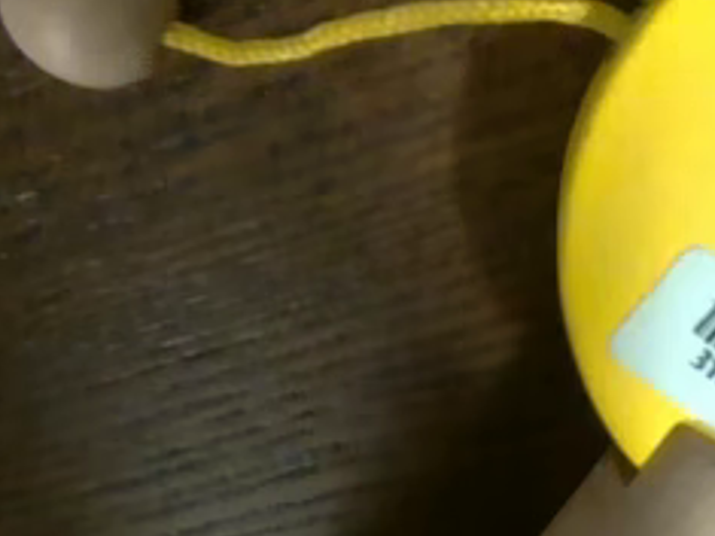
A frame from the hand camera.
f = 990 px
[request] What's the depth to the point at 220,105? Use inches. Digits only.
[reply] 3.2
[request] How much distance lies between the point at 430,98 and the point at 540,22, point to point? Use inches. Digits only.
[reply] 0.4
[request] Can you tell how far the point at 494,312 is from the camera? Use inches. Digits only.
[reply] 3.2
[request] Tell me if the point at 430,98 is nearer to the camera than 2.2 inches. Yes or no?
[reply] No.
